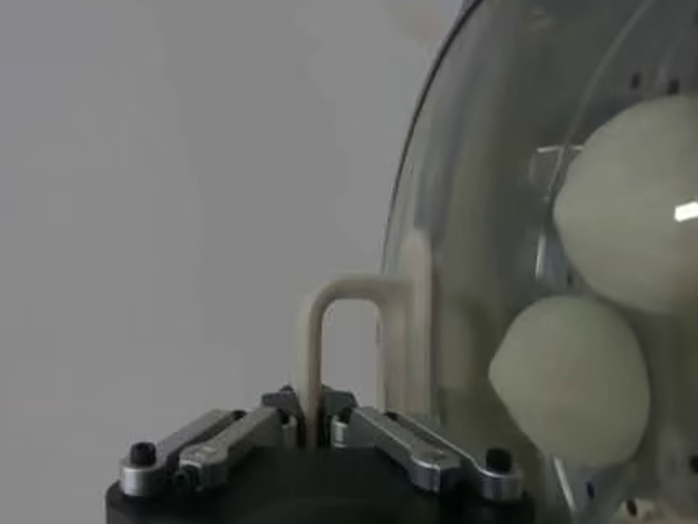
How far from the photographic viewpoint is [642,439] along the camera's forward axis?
22.9 cm

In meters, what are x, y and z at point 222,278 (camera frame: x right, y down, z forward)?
(-0.113, 0.014, 0.469)

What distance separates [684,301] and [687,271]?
14 mm

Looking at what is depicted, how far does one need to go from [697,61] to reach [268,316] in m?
0.350

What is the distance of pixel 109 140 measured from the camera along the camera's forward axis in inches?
18.61

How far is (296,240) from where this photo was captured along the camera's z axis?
19.05 inches

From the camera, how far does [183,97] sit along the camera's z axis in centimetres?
49.1

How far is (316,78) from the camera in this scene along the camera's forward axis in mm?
516

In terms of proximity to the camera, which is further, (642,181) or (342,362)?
(342,362)

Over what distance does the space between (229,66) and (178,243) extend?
7.00 inches

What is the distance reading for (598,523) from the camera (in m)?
0.249

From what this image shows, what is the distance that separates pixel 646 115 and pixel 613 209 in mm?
33

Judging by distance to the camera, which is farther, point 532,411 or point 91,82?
point 91,82

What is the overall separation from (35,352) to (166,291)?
0.126 metres

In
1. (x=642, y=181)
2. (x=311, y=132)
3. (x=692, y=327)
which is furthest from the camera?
(x=311, y=132)

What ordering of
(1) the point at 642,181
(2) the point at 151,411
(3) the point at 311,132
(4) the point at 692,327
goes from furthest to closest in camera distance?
(3) the point at 311,132 → (2) the point at 151,411 → (4) the point at 692,327 → (1) the point at 642,181

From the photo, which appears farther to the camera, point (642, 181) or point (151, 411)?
point (151, 411)

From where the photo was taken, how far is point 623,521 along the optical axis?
0.240 m

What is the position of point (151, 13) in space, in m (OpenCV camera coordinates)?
(-0.191, -0.240, 0.503)

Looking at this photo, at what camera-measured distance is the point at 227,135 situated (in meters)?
0.490

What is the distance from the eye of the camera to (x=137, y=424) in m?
0.448

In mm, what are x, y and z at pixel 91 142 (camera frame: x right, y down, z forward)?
(-236, -110, 470)

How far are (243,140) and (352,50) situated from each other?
141 mm
